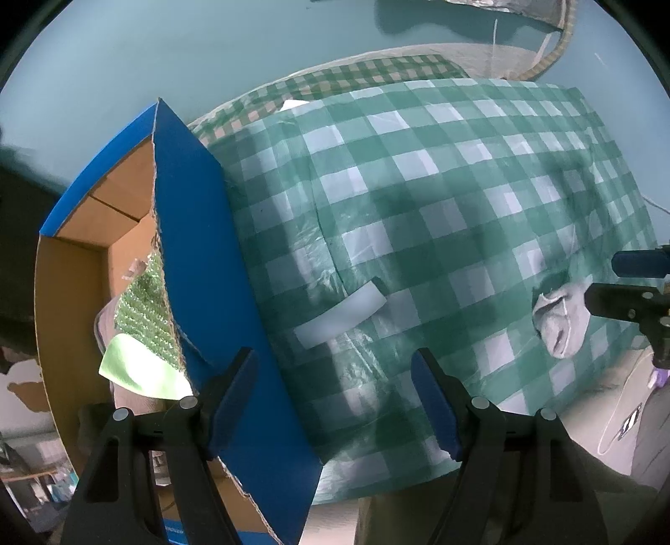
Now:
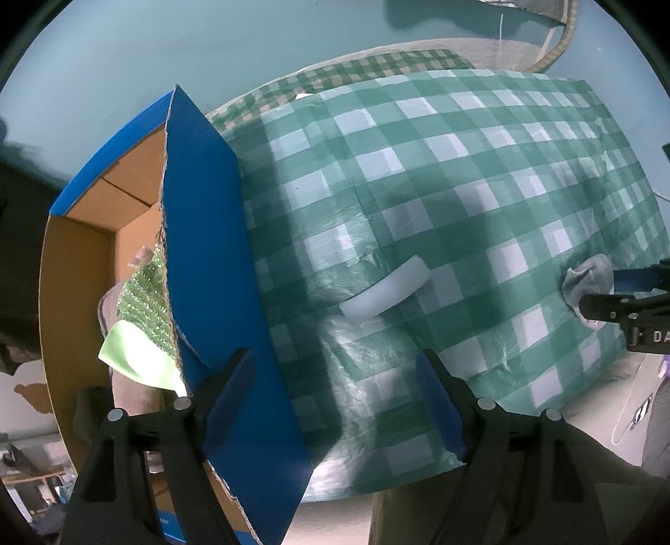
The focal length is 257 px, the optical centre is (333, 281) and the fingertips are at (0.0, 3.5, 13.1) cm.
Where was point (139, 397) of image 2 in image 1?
[141, 407]
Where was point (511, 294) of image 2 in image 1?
[475, 319]
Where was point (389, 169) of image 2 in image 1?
[352, 190]
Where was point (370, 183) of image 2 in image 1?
[332, 206]
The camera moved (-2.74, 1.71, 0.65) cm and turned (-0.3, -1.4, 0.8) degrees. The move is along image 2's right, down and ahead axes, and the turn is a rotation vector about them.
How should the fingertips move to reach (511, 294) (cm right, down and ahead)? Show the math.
Same point in image 1: (475, 319)
Lens distortion: too large to triangulate
Depth ≈ 17.1 cm
Right of the camera ≈ 14.4 cm
Down from the camera ≈ 1.0 cm
From the fingertips = (right, down, depth) - fingertips = (14.4, 1.0, 17.1) - (0.0, 3.5, 13.1) = (14.4, -2.5, 4.0) cm
Between the fingers? no
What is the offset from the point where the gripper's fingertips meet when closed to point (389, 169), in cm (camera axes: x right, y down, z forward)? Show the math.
Same point in image 1: (352, 190)
Lens distortion: too large to triangulate
Depth ≈ 20.2 cm
Right of the camera ≈ 4.8 cm
Down from the camera ≈ -9.7 cm
From the fingertips = (right, down, depth) - fingertips = (4.8, -9.7, 20.2) - (0.0, 3.5, 13.1) = (4.8, -13.2, 7.1) cm
Between the fingers? no
